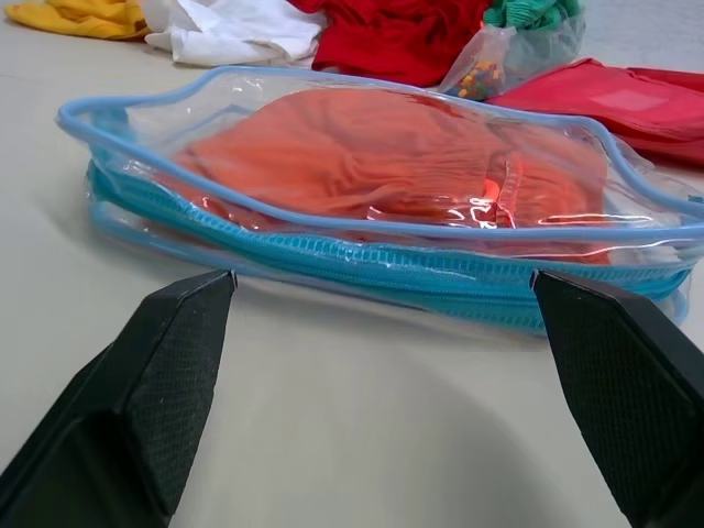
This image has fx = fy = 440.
what is distance of the surface at (261, 474) to the camera
Answer: I'd say 4 inches.
Tell me the distance from the viewpoint to the surface at (336, 444).
Answer: The surface at (336, 444) sits about 4 inches away.
2 inches — is the surface at (398, 454) closer than that to the camera?
Answer: nope
What distance separates the surface at (286, 509) from the camera?
Answer: 4 inches or so.
The surface at (287, 242) vs the surface at (256, 498): is the first one farther from the camera?
Answer: yep
Quick check: how far is the surface at (336, 444) from the surface at (256, 498)?
Answer: Around 1 inch.
Camera-to-surface at (682, 271) range?
Answer: Around 6 inches.
Quick check: how far is the surface at (682, 271) from the surface at (261, 474)?
Answer: Around 6 inches, point to point.
